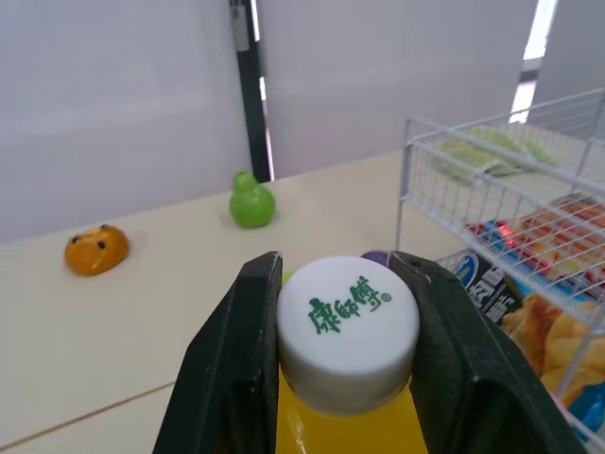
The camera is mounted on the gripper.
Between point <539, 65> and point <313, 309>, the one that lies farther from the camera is point <539, 65>.
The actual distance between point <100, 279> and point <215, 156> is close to 0.392 m.
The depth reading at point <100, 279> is 0.513 m.
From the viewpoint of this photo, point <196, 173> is 0.820 m away.
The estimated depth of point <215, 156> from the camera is 0.819 m.
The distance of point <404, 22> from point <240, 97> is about 0.401 m.
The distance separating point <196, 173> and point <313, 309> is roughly 0.793 m.
